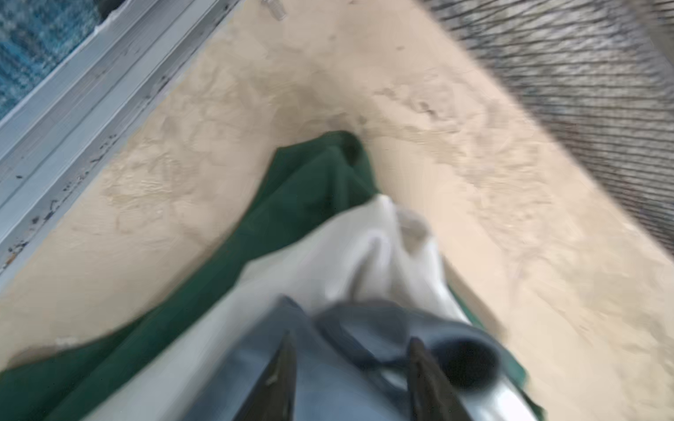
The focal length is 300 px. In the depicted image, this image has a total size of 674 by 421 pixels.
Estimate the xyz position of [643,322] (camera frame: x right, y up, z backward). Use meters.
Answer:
(0.274, -0.093, -0.261)

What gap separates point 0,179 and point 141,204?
94 mm

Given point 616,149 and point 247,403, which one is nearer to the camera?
point 247,403

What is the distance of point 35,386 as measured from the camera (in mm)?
130

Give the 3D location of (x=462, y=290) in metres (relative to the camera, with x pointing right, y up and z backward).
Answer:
(0.086, -0.050, -0.203)

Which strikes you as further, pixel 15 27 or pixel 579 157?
pixel 579 157

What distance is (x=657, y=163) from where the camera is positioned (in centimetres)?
24.9

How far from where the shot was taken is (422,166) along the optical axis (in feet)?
0.65

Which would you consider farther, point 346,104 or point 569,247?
point 569,247

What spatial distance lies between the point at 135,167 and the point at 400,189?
0.15m

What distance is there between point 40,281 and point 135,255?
35mm

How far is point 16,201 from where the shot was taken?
161 millimetres

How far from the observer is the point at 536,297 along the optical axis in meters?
0.22

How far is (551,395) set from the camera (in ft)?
0.73

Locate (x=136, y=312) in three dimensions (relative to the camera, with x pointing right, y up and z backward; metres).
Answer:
(-0.093, -0.044, -0.148)

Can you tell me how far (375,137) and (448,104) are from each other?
6.6 centimetres

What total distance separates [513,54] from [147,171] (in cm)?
27.0

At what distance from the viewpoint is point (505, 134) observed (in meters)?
0.22

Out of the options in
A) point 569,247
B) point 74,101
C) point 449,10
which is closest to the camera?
point 74,101

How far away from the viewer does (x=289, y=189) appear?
5.79 inches

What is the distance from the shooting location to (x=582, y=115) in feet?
0.80

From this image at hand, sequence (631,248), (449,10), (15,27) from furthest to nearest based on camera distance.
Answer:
(631,248), (449,10), (15,27)

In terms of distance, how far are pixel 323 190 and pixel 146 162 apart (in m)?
0.09
